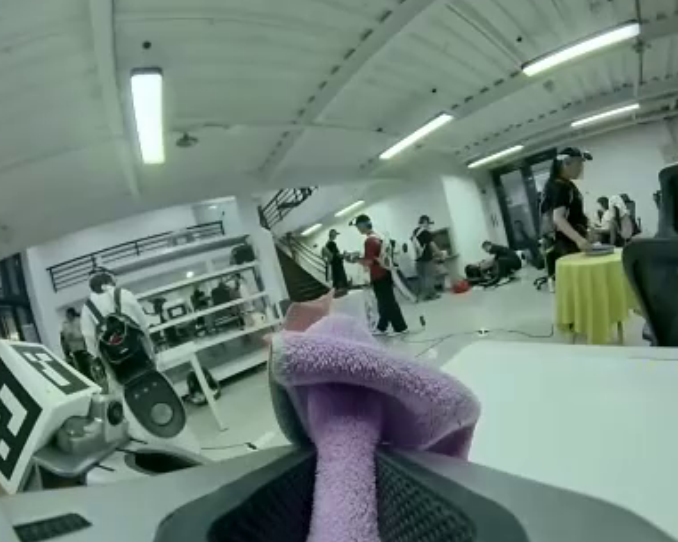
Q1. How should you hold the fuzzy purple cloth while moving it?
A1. Grip it firmly and avoid snagging it.

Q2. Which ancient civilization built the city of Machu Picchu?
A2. The Inca built Machu Picchu in the 15th century.

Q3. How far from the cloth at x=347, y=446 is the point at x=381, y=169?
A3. Around 17.1 feet

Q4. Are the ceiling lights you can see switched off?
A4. No, the ceiling lights are glowing.

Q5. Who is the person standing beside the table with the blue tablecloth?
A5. The tablecloth is yellow-green rather than blue, and I can only say that the person beside it wears a dark cap and dark shirt.

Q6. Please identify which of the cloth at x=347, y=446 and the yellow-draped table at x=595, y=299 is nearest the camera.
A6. The cloth

